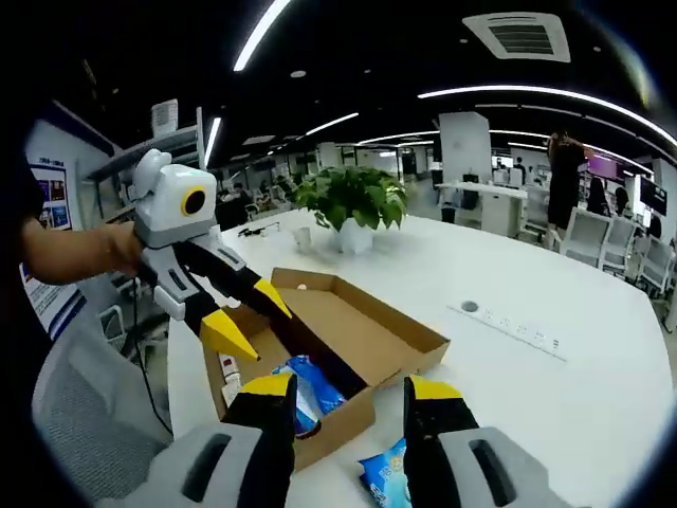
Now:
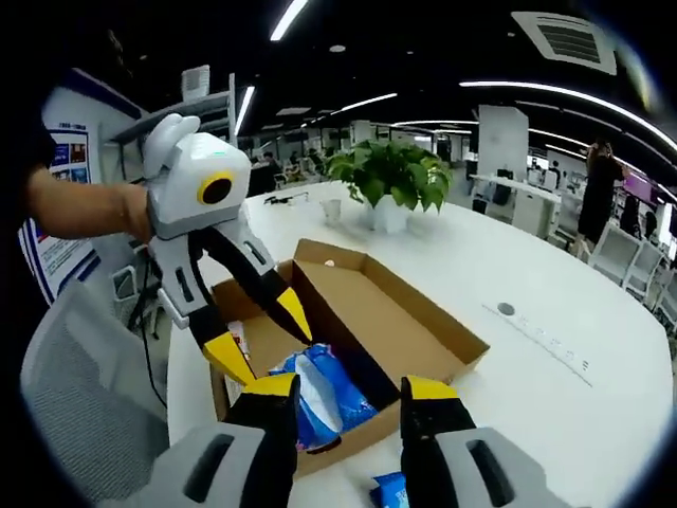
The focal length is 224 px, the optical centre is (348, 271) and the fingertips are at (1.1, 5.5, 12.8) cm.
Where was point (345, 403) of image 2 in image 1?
[324, 399]
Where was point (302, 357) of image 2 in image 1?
[285, 368]
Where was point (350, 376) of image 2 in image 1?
[327, 378]
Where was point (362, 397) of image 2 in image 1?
[339, 394]
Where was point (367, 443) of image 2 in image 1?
[349, 432]
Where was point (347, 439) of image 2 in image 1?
[325, 424]
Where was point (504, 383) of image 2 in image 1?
[471, 370]
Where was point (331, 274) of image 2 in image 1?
[304, 296]
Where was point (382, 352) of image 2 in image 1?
[352, 356]
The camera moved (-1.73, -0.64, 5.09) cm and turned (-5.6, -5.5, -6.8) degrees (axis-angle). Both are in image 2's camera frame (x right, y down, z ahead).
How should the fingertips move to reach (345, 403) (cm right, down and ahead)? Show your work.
Same point in image 1: (324, 399)
Lens distortion: large, but it has little effect on this depth
Corrected for the turn = (324, 399) rotated by (5.6, 5.5, 6.8) degrees = (333, 368)
Disparity in y = 368 − 403 = -35 px
Pixels from centre = 368 − 271 = 97 px
Depth = (focal length × move down − pixels from centre × move ahead) ÷ disparity = (224 × (-0.64) − 97 × 5.09) ÷ (-35) = (-143.36 − 493.73) ÷ (-35) = -637.09 ÷ (-35) = 18.2 cm
Right of the camera ≈ -0.3 cm
Down from the camera ≈ 12.2 cm
From the fingertips = (right, down, depth) − fingertips = (-0.3, 12.2, 18.2) − (1.1, 5.5, 12.8) = (-1.4, 6.7, 5.4) cm
Would closing now pinch that exact spot? no
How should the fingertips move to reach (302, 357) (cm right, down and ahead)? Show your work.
Same point in image 1: (285, 368)
Lens distortion: too large to triangulate
Depth by eye ≈ 23.5 cm
Right of the camera ≈ -5.2 cm
Down from the camera ≈ 9.6 cm
From the fingertips = (right, down, depth) − fingertips = (-5.2, 9.6, 23.5) − (1.1, 5.5, 12.8) = (-6.3, 4.1, 10.7) cm
Would closing now pinch that exact spot? no
